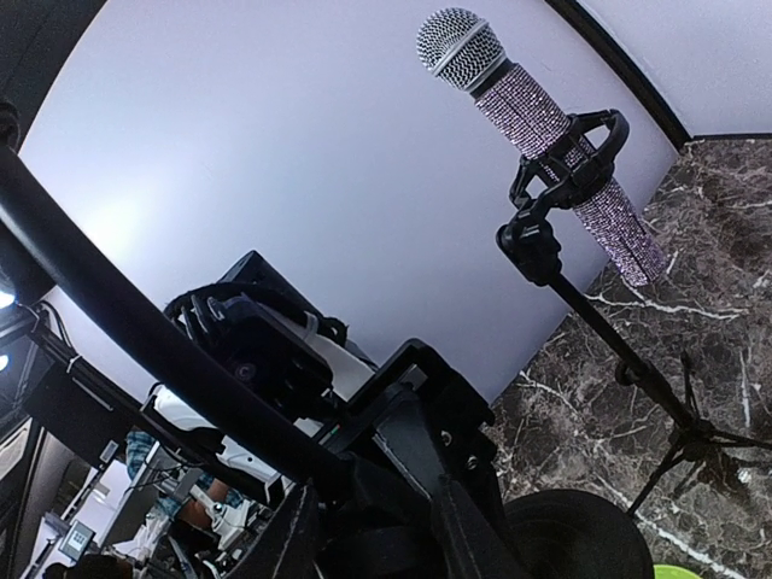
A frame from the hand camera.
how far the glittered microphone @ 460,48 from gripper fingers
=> That's about 23.0 centimeters.
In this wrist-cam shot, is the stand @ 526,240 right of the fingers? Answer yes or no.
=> yes
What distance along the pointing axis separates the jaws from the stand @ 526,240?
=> 14.0 centimeters.
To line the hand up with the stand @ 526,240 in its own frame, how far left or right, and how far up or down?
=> Move 8.1 centimeters right and 2.1 centimeters up.
